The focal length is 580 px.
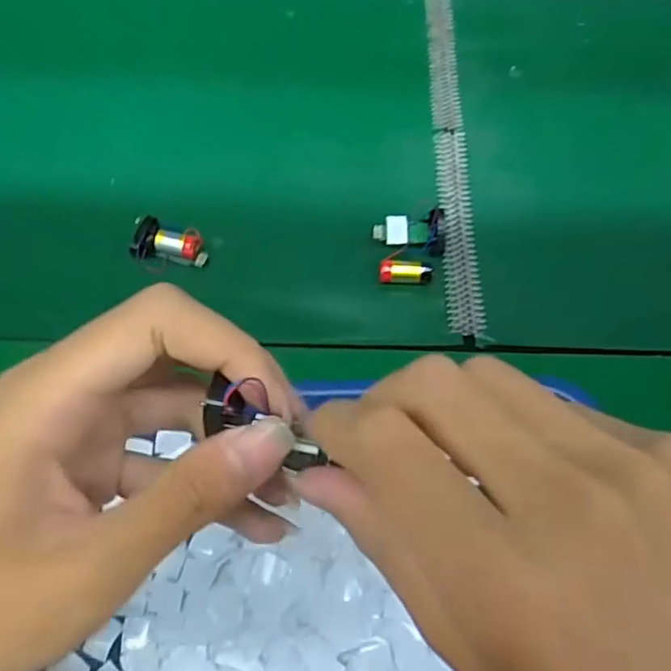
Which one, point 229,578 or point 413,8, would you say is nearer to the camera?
point 229,578

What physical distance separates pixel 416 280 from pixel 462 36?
0.288 m

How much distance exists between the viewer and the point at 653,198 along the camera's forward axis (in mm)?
489

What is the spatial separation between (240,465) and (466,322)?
273 millimetres

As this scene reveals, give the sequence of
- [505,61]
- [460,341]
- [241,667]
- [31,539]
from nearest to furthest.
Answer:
[31,539], [241,667], [460,341], [505,61]

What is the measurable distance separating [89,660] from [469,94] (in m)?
0.499

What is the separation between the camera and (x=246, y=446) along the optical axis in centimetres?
15.7

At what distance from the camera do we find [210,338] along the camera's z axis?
155 millimetres

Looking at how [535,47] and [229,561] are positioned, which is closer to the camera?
[229,561]

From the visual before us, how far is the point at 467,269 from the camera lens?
424mm

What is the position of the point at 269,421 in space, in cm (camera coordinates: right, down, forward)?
(-1.8, 2.3, 15.7)

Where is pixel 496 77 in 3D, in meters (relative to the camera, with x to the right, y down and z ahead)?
(0.144, -0.231, 0.517)

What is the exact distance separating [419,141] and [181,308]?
0.388 meters

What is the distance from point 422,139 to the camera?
1.603ft

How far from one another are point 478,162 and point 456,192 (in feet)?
0.169

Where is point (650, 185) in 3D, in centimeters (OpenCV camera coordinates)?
(27.0, -12.9, 49.6)

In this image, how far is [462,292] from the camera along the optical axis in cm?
41.4

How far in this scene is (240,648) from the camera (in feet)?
0.967

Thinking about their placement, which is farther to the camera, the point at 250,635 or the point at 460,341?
the point at 460,341

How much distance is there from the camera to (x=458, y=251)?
431 mm

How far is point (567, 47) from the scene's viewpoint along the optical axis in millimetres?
549

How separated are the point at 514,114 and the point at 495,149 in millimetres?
47

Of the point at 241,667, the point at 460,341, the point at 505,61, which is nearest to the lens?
the point at 241,667
